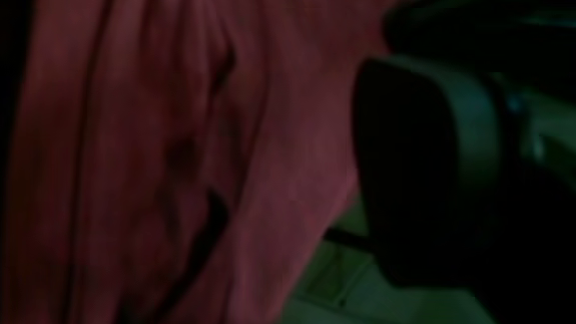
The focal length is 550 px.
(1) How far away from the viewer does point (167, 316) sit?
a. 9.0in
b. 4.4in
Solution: b. 4.4in
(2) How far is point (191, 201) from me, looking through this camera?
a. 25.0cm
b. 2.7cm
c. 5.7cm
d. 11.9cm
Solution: d. 11.9cm
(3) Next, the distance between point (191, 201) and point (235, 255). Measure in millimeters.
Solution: 22mm
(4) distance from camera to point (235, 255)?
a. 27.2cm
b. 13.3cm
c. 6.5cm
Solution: b. 13.3cm
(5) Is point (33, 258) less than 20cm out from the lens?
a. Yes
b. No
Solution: a. Yes
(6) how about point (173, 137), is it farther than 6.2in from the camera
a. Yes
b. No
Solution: b. No
